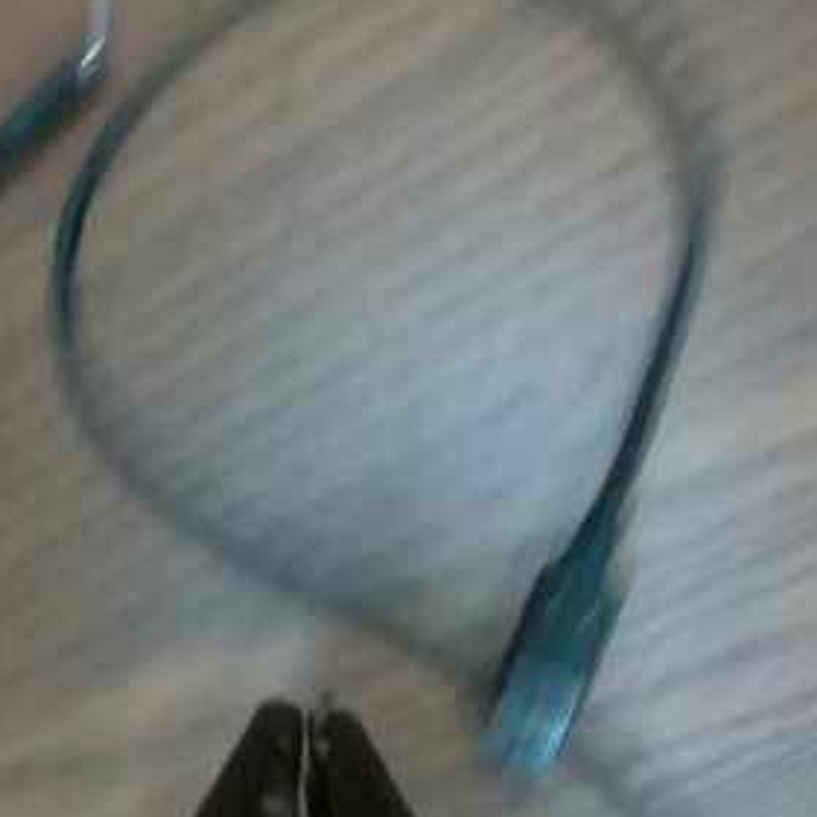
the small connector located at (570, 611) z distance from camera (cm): 17.3
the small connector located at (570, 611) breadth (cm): 1.6
